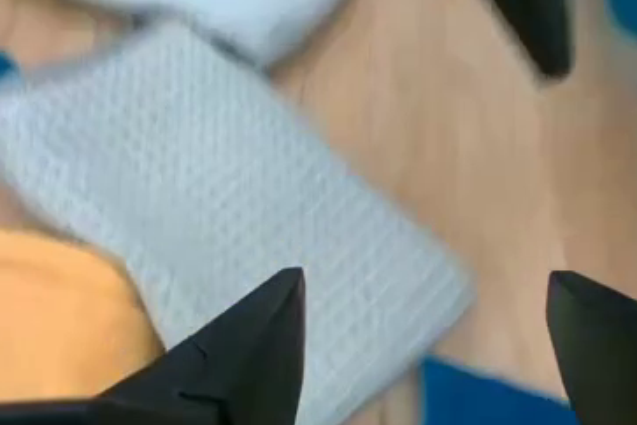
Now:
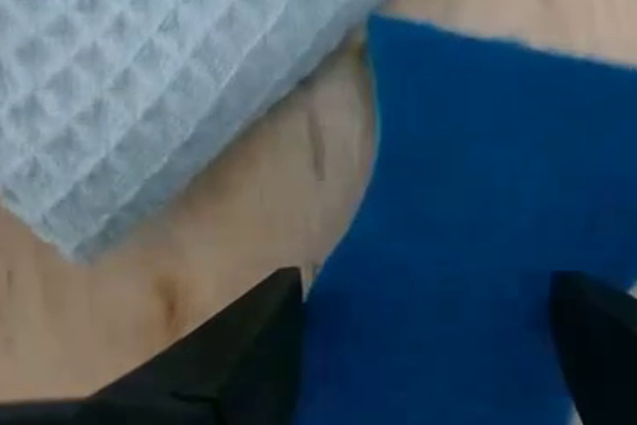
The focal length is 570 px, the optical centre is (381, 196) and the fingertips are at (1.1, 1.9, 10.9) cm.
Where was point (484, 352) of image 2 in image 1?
out of view
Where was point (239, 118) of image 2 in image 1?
[342, 416]
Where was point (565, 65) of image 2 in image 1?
[527, 398]
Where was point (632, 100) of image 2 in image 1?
out of view
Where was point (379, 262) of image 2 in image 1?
out of view
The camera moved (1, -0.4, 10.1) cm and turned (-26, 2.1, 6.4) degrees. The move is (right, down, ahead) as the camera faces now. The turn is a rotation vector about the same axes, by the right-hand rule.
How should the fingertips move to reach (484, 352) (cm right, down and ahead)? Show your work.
Same point in image 1: out of view, so can't triangulate
Depth by eye ~ 11.7 cm
Right of the camera = (x - centre x) * depth / focal length = (484 - 381) * 11.7 / 570 = 2.1 cm
Down from the camera = (y - centre y) * depth / focal length = (352 - 196) * 11.7 / 570 = 3.2 cm
Offset = (right, down, depth) - fingertips = (2.1, 3.2, 11.7) - (1.1, 1.9, 10.9) = (1.0, 1.3, 0.8) cm
Would closing now pinch that exact spot? maybe
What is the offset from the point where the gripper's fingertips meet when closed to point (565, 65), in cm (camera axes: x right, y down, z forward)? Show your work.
Same point in image 1: (527, 398)
Lens distortion: small
Corrected for the turn = (527, 398) rotated by (26, -2.1, -6.4) degrees = (505, 116)
Parallax in x = 505 - 565 = -60 px
Pixels from centre = 505 - 381 = 124 px
Depth = (focal length * move right - pixels from centre * move ahead) / parallax = (570 * 1 - 124 * 10.1) / (-60) = (570 - 1252.4) / (-60) = -682.4 / (-60) = 11.4 cm
Right of the camera = (x - centre x) * depth / focal length = (565 - 381) * 11.4 / 570 = 3.7 cm
Down from the camera = (y - centre y) * depth / focal length = (65 - 196) * 11.4 / 570 = -2.6 cm
Offset = (right, down, depth) - fingertips = (3.7, -2.6, 11.4) - (1.1, 1.9, 10.9) = (2.6, -4.5, 0.5) cm
Would closing now pinch that exact spot? no
